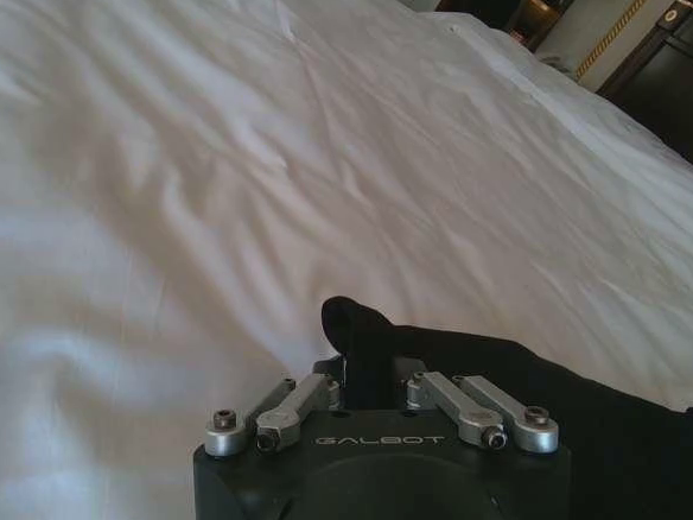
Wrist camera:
- Judging from the image, how far is the point at (293, 324) from the point at (490, 65) (cm)? Reply in plain English.
- About 136.6 centimetres.
- Judging from the image, how far is the point at (253, 317) from the point at (64, 505) (cm)? Reply in plain English.
- About 10.8 centimetres.
- Judging from the image, how far is the point at (62, 189) from the point at (563, 24) (cm)? Reply in plain English.
- About 288.2 centimetres.
- How far from the camera would you say the point at (253, 317) is (cm)? Reply in plain English.
- About 22.9 centimetres from the camera.
- Please tell me whether the point at (64, 505) or the point at (293, 324) is farther from the camera. Reply in plain English.
- I'd go with the point at (293, 324).
- So how far away from us is the point at (453, 48) in this picture (cm)? Reply in plain English.
- 116.5 centimetres or so.
